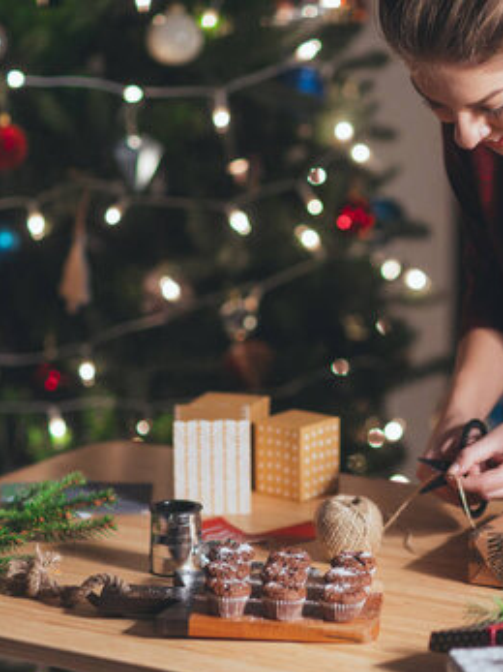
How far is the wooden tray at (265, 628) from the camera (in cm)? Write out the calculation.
Edges: (155, 618), (379, 618)
Actual size ≈ 20.0 cm
Size in the image = 379 − 155 = 224 px
Focal length ≈ 2450 px
Distance = focal length × actual size / size in the image = 2450 × 20.0 / 224 = 218.8 cm
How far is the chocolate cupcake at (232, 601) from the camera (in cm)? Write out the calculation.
Edges: (209, 596), (250, 596)
Actual size ≈ 3.7 cm
Size in the image = 250 − 209 = 41 px
Distance = focal length × actual size / size in the image = 2450 × 3.7 / 41 = 221.1 cm
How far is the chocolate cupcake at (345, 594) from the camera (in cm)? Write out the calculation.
Edges: (345, 567), (345, 622)
Actual size ≈ 4.9 cm
Size in the image = 622 − 567 = 55 px
Distance = focal length × actual size / size in the image = 2450 × 4.9 / 55 = 218.3 cm
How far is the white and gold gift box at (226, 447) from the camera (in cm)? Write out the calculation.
Edges: (220, 392), (220, 516)
Actual size ≈ 12.8 cm
Size in the image = 516 − 392 = 124 px
Distance = focal length × actual size / size in the image = 2450 × 12.8 / 124 = 252.9 cm
